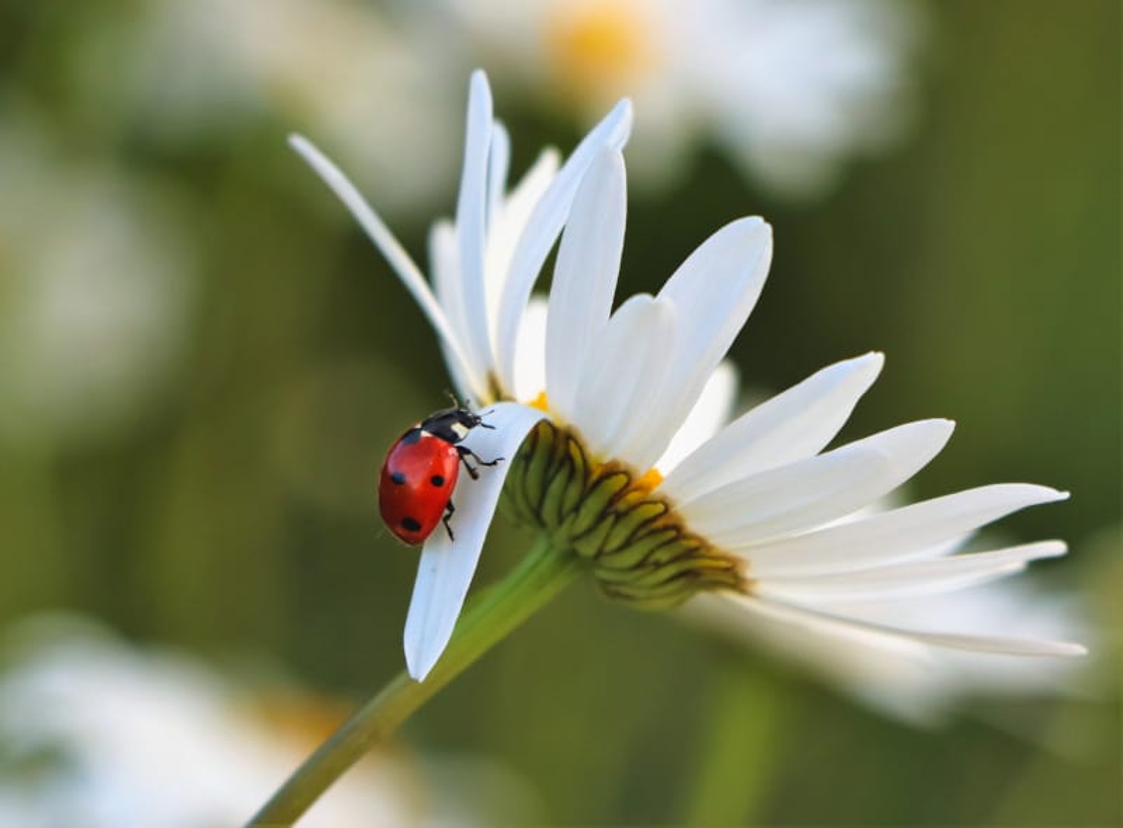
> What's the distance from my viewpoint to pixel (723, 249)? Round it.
approx. 0.13 m
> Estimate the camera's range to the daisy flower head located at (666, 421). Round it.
approx. 0.14 m
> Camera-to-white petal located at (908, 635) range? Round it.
approx. 0.14 m
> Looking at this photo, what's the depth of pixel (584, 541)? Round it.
approx. 0.14 m
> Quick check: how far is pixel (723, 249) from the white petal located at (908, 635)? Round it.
approx. 0.02 m
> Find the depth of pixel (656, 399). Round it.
approx. 0.14 m
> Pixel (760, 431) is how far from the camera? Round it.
approx. 0.14 m
